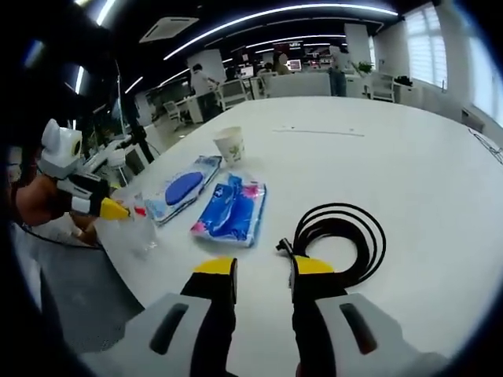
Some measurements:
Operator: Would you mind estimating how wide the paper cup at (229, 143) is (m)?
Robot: 0.057 m.
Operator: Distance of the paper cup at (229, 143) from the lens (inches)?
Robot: 14.0 in.
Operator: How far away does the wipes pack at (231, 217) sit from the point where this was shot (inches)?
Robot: 9.7 in.
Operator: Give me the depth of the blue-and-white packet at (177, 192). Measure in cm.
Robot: 34.3 cm.
